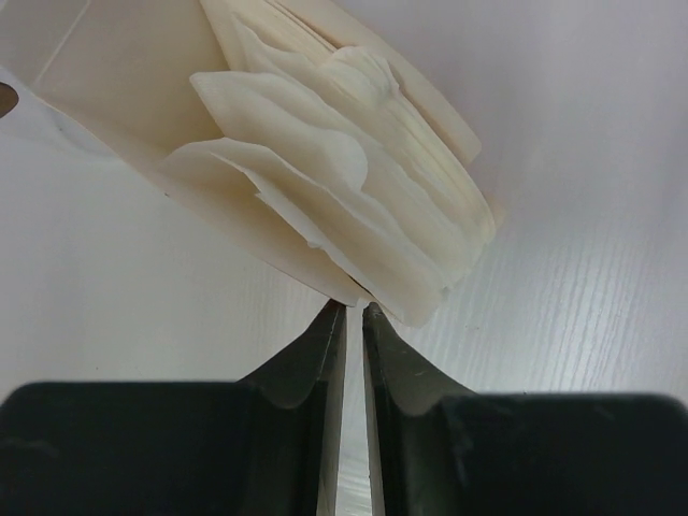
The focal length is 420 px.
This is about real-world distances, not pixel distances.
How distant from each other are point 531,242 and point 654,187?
59 mm

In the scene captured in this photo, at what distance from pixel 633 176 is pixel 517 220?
0.06 meters

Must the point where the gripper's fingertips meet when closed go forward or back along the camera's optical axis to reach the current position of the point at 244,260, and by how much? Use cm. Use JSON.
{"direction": "forward", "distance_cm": 8.9}

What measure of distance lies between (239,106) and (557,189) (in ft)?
0.52

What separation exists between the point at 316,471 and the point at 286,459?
1.5 centimetres

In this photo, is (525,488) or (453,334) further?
(453,334)

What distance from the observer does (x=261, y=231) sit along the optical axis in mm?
126

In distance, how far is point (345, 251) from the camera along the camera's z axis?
132 millimetres

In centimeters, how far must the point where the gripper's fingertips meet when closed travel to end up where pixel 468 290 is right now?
9.1

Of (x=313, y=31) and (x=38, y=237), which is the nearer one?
(x=313, y=31)

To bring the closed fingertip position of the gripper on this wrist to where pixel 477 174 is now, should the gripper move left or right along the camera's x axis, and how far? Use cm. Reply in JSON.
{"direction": "right", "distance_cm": 6.3}

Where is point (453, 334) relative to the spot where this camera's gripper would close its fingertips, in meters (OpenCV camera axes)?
(0.054, 0.021, 0.073)

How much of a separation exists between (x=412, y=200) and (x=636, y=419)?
4.14 inches

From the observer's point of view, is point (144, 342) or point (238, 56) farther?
point (144, 342)

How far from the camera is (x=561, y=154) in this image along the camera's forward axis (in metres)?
0.20

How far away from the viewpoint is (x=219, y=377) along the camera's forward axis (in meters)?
0.25

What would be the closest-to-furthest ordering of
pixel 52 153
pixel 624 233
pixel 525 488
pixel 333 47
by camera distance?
pixel 525 488 → pixel 333 47 → pixel 624 233 → pixel 52 153

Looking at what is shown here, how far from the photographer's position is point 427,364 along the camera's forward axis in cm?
8.9

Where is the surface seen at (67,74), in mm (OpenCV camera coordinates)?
(-70, -46, 103)

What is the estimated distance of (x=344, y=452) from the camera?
0.24m

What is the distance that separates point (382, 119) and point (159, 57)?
64mm

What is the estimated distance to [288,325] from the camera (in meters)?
0.24

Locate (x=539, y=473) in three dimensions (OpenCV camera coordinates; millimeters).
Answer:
(13, 15, 29)

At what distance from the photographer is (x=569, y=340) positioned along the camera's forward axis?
211 millimetres

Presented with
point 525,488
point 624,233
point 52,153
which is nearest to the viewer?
point 525,488

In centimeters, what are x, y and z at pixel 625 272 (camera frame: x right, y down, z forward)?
(13.4, 0.7, 20.2)

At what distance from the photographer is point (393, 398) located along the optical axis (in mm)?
67
